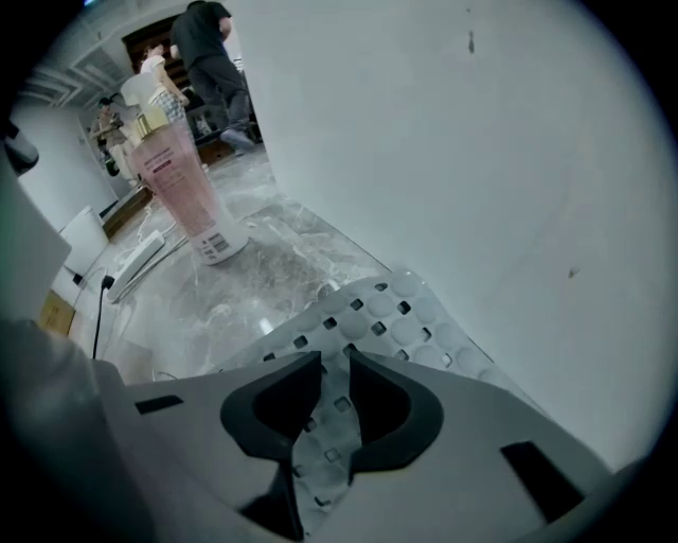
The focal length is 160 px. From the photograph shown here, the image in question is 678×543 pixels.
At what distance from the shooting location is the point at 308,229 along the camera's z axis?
22.7cm

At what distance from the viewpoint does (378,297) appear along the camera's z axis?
5.36 inches

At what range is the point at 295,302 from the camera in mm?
154

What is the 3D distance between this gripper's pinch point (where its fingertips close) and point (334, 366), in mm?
16

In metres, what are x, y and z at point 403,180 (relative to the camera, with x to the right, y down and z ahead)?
(0.045, -0.063, 0.095)

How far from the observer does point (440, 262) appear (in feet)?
0.34

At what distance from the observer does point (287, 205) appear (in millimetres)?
287

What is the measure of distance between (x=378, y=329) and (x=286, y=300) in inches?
3.64

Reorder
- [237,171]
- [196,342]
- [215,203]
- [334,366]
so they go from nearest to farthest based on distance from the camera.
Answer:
[334,366]
[196,342]
[215,203]
[237,171]

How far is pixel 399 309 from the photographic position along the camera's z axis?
0.12 m

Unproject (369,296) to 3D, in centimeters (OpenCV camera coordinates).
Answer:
(2.9, 2.0, 14.0)

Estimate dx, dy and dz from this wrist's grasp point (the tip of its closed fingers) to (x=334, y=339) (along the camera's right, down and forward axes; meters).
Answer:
(0.006, -0.003, 0.009)

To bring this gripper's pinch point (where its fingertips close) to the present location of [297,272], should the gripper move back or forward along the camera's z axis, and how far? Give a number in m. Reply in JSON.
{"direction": "forward", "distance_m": 0.073}

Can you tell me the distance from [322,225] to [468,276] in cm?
19.2

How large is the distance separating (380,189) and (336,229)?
0.11m

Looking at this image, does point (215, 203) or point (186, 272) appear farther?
point (186, 272)

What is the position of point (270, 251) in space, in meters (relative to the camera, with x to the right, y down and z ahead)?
(-0.087, -0.029, 0.206)

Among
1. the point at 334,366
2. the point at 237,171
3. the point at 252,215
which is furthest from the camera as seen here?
the point at 237,171

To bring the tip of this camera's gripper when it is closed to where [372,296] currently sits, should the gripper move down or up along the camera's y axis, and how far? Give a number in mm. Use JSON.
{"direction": "up", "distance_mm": 33}

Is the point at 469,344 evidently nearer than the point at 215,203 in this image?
Yes

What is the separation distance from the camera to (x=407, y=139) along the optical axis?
0.07 metres

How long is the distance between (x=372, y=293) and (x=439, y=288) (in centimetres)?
5.6

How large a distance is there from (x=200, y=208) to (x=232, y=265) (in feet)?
0.28

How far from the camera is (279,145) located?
21.6 centimetres

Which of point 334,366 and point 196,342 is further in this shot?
point 196,342

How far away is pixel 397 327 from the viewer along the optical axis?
11.3cm

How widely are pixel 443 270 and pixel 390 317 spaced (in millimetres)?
53
